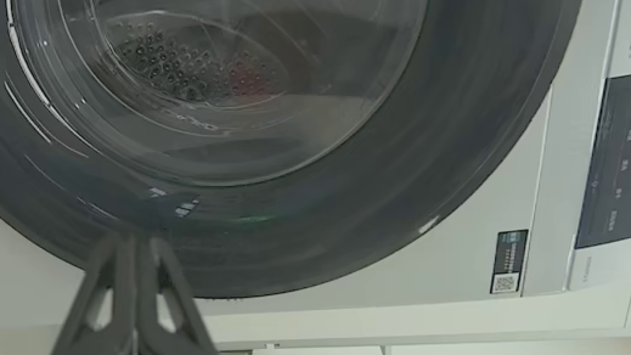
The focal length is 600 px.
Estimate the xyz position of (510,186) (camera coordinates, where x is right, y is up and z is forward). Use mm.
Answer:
(138, -6, 495)

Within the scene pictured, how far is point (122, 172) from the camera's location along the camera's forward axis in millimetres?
428

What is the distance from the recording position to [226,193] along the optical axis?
45.1 cm

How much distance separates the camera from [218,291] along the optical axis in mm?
443

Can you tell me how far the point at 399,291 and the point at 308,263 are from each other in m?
0.109

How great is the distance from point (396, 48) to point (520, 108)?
87 millimetres

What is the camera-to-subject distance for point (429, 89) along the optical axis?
0.436 metres

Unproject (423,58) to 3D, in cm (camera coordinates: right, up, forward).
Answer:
(7.1, 8.1, 43.7)

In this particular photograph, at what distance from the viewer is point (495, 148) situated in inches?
17.44

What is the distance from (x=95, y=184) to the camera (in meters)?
0.423

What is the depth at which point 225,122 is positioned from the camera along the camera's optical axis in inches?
18.42

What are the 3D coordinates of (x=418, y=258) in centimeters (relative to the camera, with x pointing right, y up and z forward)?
(7.7, -6.3, 51.2)

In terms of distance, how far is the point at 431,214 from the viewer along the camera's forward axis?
1.508 feet

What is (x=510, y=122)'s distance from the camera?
43.5cm
